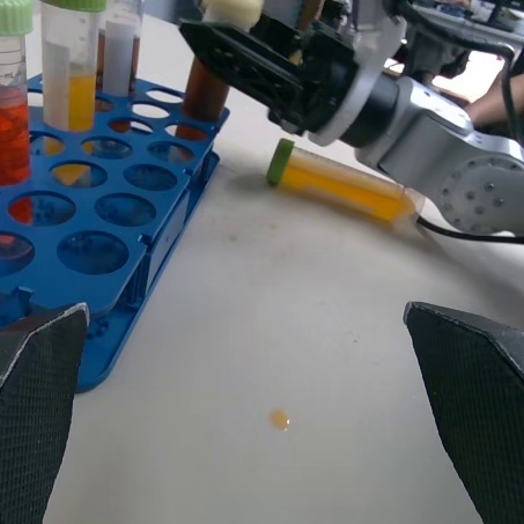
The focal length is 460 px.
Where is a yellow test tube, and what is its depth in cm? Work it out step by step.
Position in the image: (299, 170)
Opposite edges: (272, 160), (415, 207)
Apparent size = √((415 - 272)² + (207 - 160)²) = 151 px
Physical size ≈ 11.1 cm
Distance = focal length · physical size / apparent size = 460 · 11.1 / 151 = 33.8 cm
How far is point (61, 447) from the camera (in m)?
0.09
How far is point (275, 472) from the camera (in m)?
0.17
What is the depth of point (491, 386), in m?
0.07
